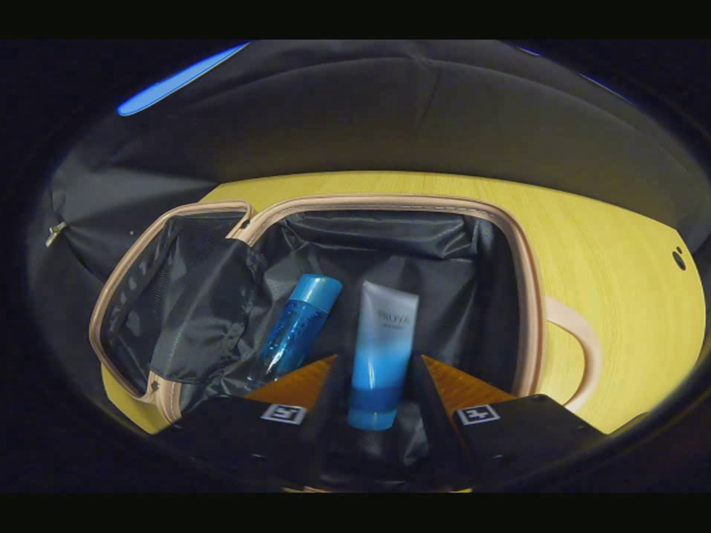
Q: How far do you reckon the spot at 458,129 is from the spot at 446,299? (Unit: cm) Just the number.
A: 24.4
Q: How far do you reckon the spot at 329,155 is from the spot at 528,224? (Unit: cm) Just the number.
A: 31.4
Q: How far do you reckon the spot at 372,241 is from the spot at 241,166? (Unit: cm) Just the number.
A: 36.2
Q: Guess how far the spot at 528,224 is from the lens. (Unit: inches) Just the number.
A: 8.2
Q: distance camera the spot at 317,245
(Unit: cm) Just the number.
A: 21.3
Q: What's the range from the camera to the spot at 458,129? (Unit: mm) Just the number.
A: 205
